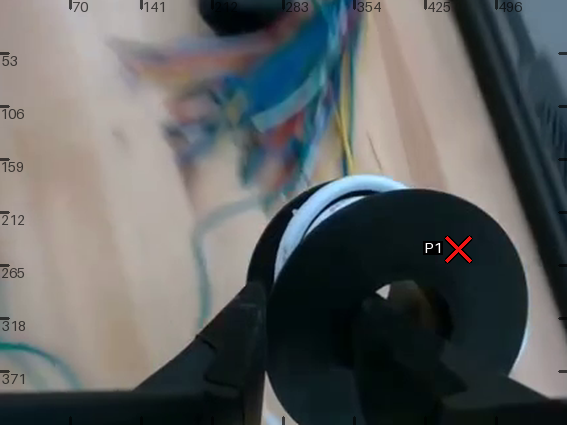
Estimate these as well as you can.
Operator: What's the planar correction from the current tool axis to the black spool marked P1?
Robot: right by 3 centimetres; up by 2 centimetres
